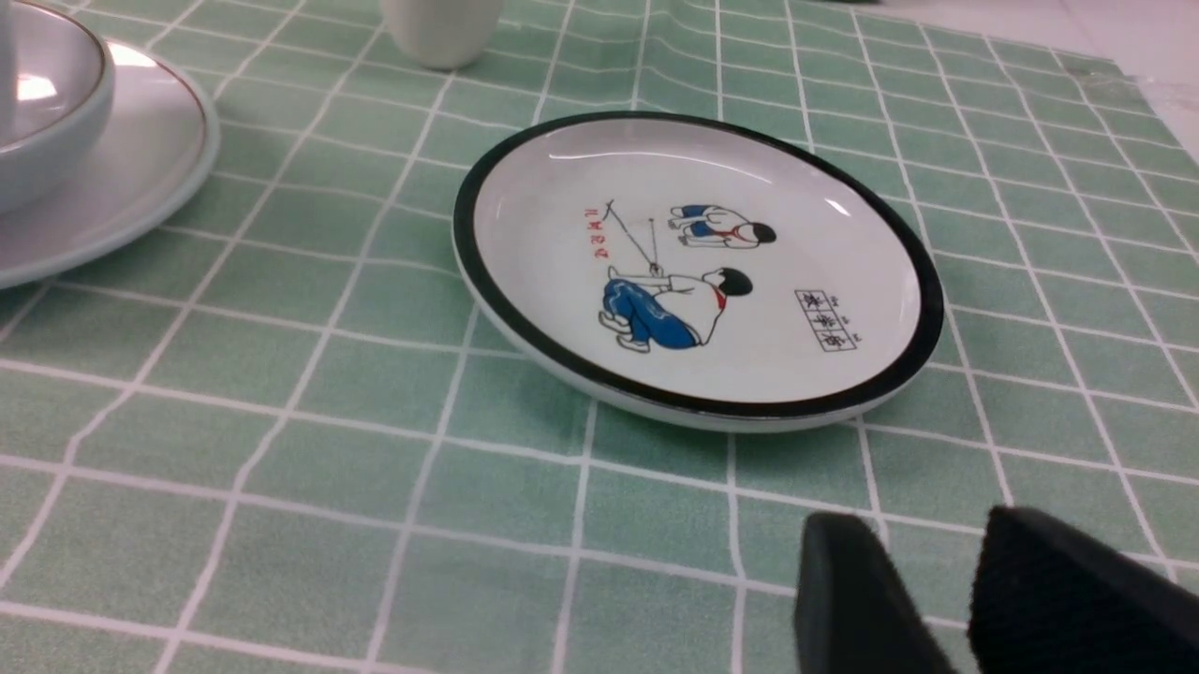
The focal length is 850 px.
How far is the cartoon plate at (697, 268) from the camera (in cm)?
32.0
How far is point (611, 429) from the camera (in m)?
0.283
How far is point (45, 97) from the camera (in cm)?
31.6
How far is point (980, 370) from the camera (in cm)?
33.7
